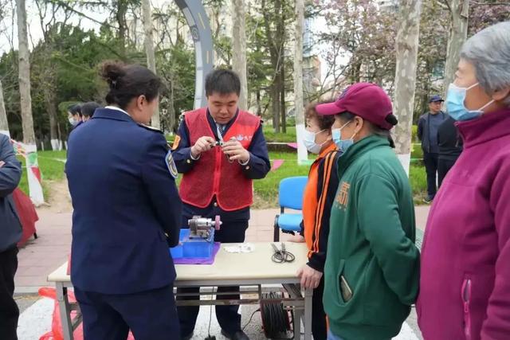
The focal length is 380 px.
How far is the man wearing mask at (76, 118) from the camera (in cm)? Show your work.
Edge pixels: (73, 103), (76, 127)
True size ≈ 27.3 cm
Size in pixels = √((76 - 73)² + (127 - 103)²) = 24 px
Distance = focal length · true size / size in pixels = 380 · 27.3 / 24 = 432.2 cm
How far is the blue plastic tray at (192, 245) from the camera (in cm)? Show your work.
Edge pixels: (170, 249), (213, 249)
True size ≈ 25.6 cm
Size in pixels = 213 - 170 = 43 px
Distance = focal length · true size / size in pixels = 380 · 25.6 / 43 = 226.2 cm
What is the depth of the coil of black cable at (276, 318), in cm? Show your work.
Edge pixels: (271, 291), (278, 339)
True size ≈ 36.4 cm
Size in pixels = √((278 - 271)² + (339 - 291)²) = 49 px
Distance = focal length · true size / size in pixels = 380 · 36.4 / 49 = 282.3 cm
